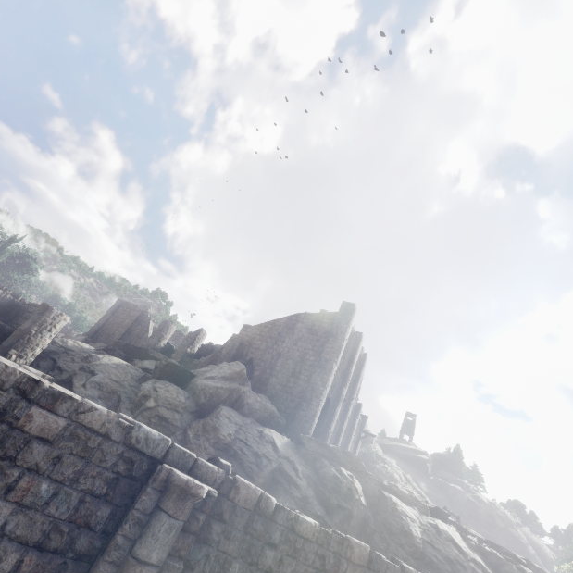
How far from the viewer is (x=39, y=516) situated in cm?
471

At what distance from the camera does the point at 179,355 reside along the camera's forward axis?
2985 centimetres

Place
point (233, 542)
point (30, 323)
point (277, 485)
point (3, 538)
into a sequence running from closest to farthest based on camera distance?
point (3, 538)
point (233, 542)
point (277, 485)
point (30, 323)

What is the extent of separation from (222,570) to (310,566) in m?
2.13

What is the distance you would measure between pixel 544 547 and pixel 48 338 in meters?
87.2

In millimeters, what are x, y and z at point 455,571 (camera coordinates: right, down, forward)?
(8237, 13961, 14228)

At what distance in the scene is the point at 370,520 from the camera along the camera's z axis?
15280 millimetres

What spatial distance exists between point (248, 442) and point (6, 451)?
12.7 m

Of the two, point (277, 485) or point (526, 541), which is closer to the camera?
point (277, 485)

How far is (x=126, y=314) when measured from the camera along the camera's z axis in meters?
37.2

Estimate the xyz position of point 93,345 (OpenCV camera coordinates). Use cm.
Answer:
(-1847, 584, 2838)

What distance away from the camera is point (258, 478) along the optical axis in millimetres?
14558

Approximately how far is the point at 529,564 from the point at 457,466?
70.2m

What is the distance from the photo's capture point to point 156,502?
5225mm

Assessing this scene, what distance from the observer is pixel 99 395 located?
18096 millimetres

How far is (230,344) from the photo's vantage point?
28.8 meters

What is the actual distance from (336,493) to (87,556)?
13775 millimetres

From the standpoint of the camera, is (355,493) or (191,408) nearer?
(355,493)

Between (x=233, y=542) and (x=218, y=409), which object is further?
(x=218, y=409)

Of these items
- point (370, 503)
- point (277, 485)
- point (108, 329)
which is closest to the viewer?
point (277, 485)

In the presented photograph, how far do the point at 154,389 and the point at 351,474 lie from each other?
39.9 feet

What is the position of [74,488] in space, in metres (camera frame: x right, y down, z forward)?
(-3.58, 3.44, 5.01)

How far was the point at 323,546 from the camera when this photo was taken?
6900 millimetres
